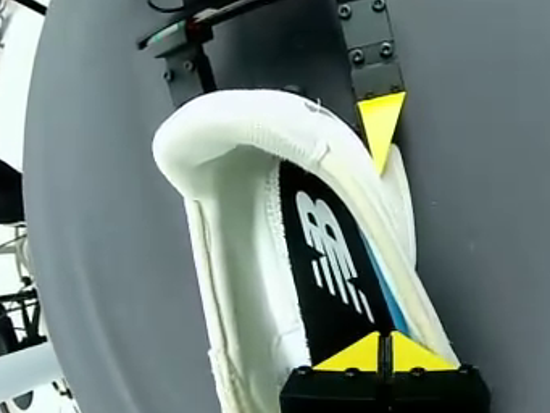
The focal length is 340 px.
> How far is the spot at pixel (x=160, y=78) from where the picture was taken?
around 24.7 centimeters
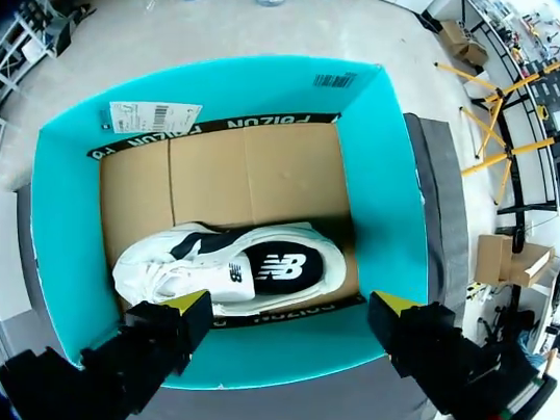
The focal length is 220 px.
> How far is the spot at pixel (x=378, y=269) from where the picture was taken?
around 24.4 centimeters
